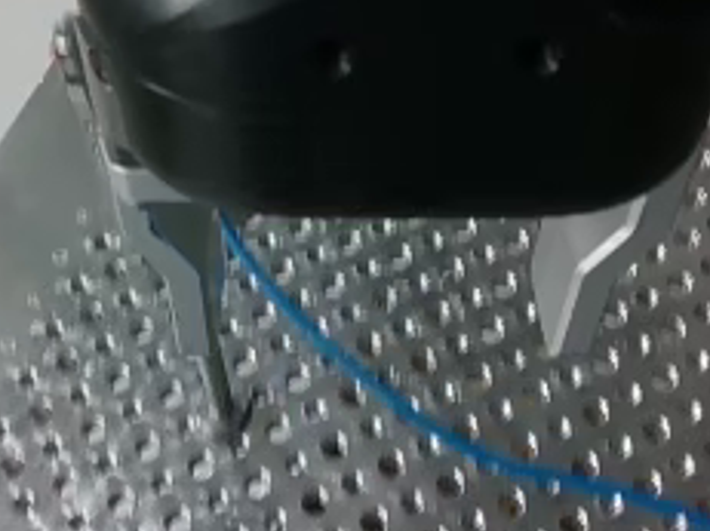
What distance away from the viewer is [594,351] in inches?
13.09

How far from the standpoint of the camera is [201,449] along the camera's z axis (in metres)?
0.31

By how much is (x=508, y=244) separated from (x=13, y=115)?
0.699 ft

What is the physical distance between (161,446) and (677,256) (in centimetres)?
20.1

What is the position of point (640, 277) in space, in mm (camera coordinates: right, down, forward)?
(105, 5, 350)

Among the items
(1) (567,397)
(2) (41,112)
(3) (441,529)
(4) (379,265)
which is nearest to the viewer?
(3) (441,529)

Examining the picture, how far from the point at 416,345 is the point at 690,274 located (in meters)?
0.10

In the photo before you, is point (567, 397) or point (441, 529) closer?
point (441, 529)

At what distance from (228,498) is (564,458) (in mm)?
111

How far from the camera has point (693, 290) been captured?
347 millimetres

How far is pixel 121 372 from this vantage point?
0.33 meters

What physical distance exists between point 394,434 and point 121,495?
0.09 metres

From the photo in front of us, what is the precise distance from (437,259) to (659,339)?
0.08 m

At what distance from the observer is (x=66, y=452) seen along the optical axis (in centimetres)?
31.0

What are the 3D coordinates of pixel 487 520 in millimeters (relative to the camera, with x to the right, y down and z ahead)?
(42, 82, 301)

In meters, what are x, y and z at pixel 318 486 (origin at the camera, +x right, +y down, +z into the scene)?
(-0.012, 0.073, 0.305)

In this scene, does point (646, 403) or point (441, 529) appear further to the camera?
point (646, 403)

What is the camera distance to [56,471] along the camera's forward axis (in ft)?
1.00

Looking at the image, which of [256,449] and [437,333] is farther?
[437,333]

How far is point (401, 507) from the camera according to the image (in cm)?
30.2

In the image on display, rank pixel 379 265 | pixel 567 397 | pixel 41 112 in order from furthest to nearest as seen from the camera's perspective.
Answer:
pixel 41 112, pixel 379 265, pixel 567 397

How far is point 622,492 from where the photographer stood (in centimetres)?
30.6

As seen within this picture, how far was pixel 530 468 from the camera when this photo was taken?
0.31 meters
